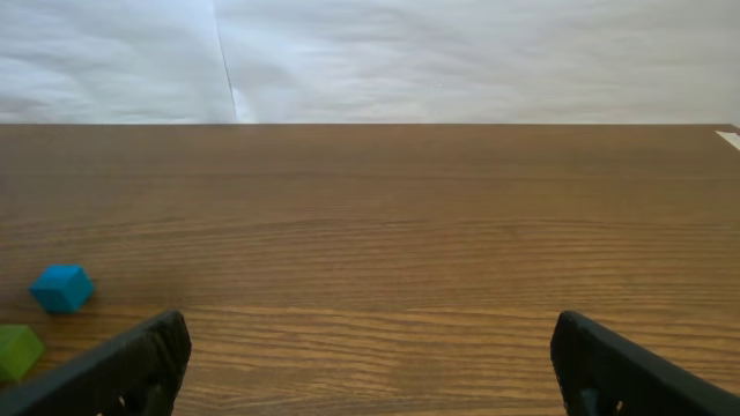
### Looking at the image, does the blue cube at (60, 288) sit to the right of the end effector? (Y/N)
N

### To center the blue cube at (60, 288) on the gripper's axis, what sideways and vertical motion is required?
left by 24.4 cm / down by 11.8 cm

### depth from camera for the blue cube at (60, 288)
around 29.4 cm

